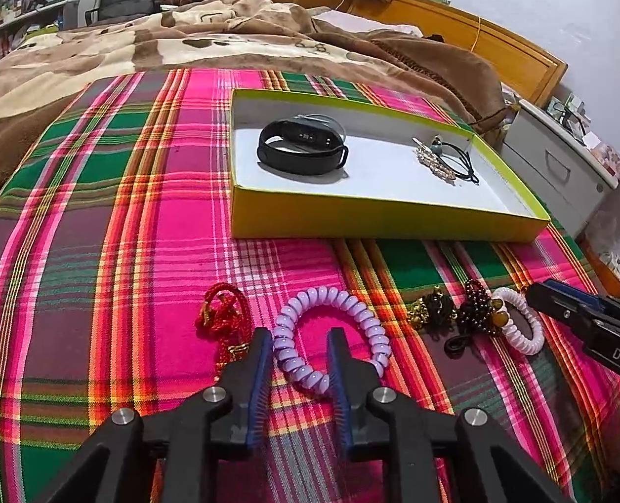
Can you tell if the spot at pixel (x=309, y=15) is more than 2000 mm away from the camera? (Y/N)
N.

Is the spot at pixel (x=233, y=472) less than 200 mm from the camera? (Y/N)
Y.

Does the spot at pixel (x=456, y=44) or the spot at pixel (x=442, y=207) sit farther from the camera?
From the camera's viewpoint, the farther of the spot at pixel (x=456, y=44) and the spot at pixel (x=442, y=207) is the spot at pixel (x=456, y=44).

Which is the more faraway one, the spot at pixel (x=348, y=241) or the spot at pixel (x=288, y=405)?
Measured from the camera, the farther of the spot at pixel (x=348, y=241) and the spot at pixel (x=288, y=405) is the spot at pixel (x=348, y=241).

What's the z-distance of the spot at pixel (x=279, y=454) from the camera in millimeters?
The distance from the camera to the spot at pixel (x=279, y=454) comes out to 96 mm.

